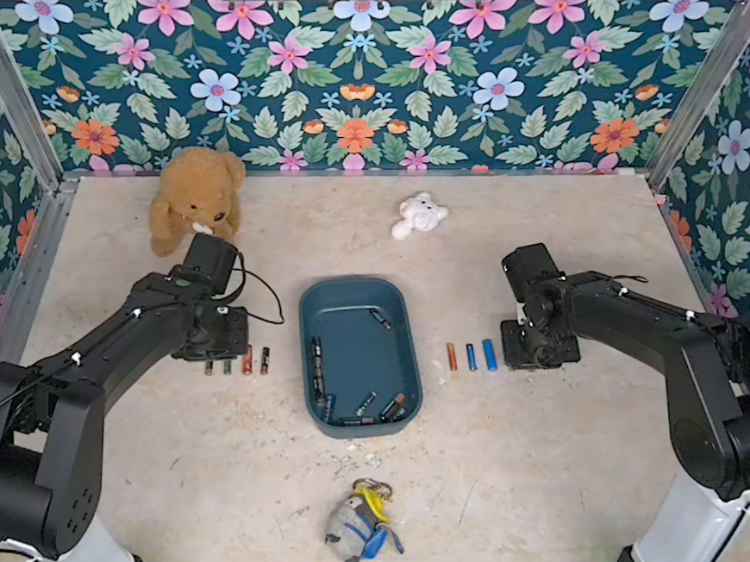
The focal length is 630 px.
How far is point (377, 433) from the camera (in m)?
0.90
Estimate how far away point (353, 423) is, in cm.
90.3
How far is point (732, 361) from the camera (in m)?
0.55
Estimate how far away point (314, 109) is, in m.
1.16
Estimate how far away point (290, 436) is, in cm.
90.4
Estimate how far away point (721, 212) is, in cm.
107.8
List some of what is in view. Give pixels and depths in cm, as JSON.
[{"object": "teal plastic storage box", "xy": [361, 359], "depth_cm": 97.5}, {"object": "small white plush bunny", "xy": [418, 212], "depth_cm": 113.1}]
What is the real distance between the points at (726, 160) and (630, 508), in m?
0.61
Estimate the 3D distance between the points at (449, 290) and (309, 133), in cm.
39.6
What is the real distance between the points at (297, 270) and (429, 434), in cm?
35.5
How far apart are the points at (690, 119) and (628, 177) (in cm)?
15.2
